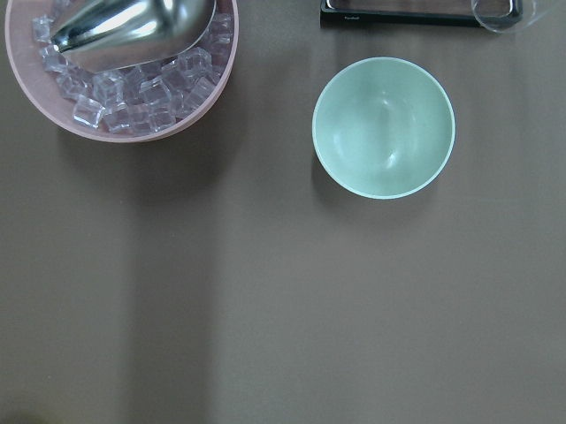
The distance of the green bowl located at 382,128 from the spot at pixel 179,206 is about 233 mm.
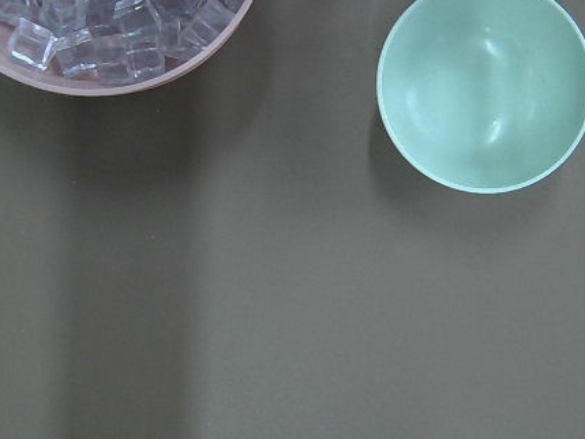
The distance of the green bowl located at 486,85 from the spot at pixel 544,411 is about 232 mm.
